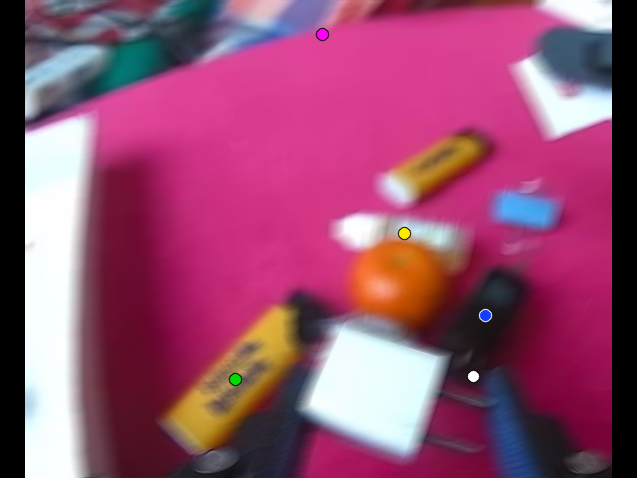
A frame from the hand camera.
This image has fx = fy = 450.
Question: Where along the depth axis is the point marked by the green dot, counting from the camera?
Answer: Looks like 6.3 in.

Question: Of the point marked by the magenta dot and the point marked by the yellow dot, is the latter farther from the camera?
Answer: No.

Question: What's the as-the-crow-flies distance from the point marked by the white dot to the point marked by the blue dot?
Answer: About 0.9 in.

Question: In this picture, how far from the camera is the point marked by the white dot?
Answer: 6.1 in or so.

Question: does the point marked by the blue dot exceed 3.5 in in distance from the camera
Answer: Yes.

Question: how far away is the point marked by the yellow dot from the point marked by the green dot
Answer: Around 3.8 in.

